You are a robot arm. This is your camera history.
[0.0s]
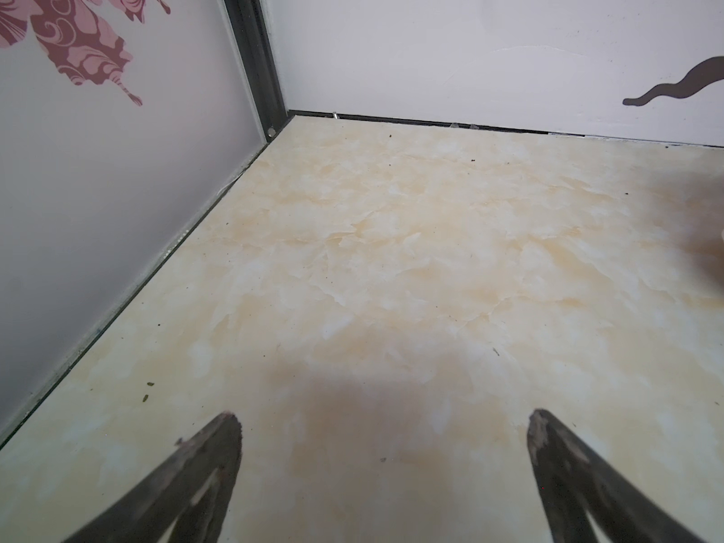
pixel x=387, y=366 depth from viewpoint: 18.9 centimetres
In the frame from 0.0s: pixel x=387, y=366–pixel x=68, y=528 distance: 16.6 centimetres
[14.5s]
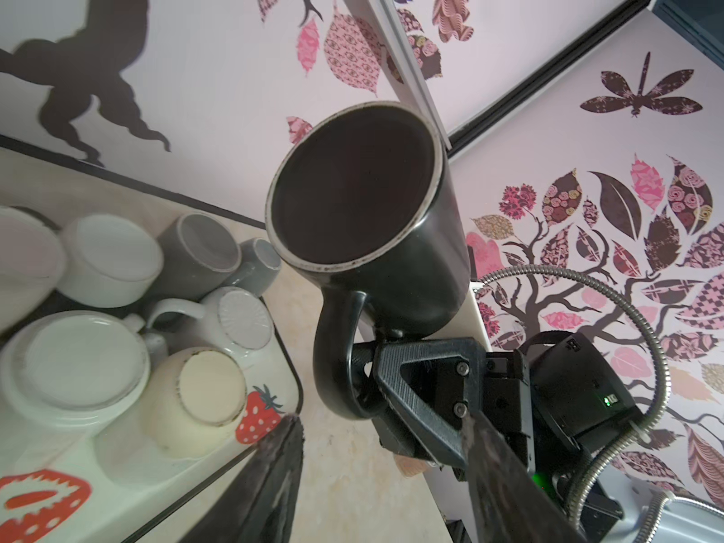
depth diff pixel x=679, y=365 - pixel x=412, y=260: 44.1 centimetres
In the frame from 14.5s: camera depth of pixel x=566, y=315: 64.8 centimetres
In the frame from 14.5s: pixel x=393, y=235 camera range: 10.5 centimetres
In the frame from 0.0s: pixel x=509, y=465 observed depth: 15.2 centimetres
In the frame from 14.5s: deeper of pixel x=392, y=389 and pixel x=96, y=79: pixel x=96, y=79
